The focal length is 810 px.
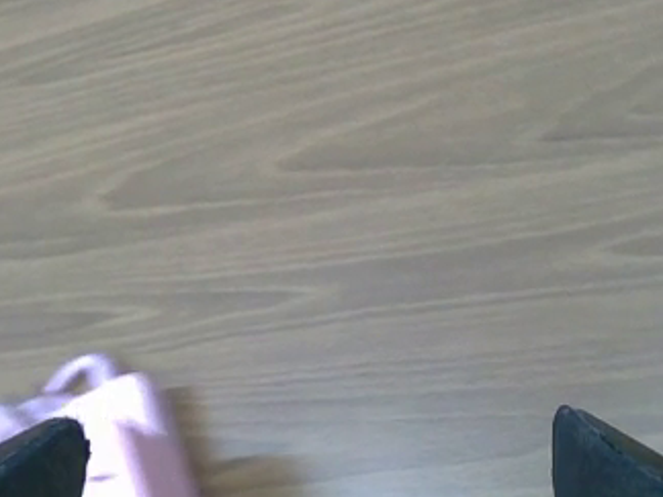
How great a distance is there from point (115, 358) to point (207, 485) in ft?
0.29

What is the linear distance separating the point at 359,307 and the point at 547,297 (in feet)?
0.28

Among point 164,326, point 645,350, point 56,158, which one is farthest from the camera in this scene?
point 56,158

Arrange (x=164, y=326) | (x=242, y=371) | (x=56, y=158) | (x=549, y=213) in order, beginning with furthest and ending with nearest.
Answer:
1. (x=56, y=158)
2. (x=164, y=326)
3. (x=242, y=371)
4. (x=549, y=213)

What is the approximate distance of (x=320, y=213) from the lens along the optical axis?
1.305 ft

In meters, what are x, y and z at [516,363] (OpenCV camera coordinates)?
(0.077, 0.048, 0.332)

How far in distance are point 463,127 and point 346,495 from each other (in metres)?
0.18

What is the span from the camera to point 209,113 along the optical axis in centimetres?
45.0

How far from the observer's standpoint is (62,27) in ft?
1.73

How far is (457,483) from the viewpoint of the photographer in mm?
322

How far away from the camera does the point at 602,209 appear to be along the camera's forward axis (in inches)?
13.56

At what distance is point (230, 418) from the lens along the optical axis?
1.224 ft

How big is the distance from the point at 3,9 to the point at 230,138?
0.747ft

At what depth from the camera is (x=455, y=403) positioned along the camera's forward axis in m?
0.34

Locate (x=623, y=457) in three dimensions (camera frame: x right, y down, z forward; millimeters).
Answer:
(43, 31, 115)

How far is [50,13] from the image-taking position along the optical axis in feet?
1.76

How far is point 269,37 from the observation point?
455 mm

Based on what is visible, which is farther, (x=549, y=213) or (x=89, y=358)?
(x=89, y=358)

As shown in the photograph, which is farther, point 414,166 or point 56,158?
point 56,158

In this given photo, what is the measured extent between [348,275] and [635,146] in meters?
0.14

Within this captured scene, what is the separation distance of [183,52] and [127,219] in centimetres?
10.5

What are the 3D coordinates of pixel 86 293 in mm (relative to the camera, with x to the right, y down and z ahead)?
(-131, 25, 435)

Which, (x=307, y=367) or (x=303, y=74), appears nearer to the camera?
(x=307, y=367)
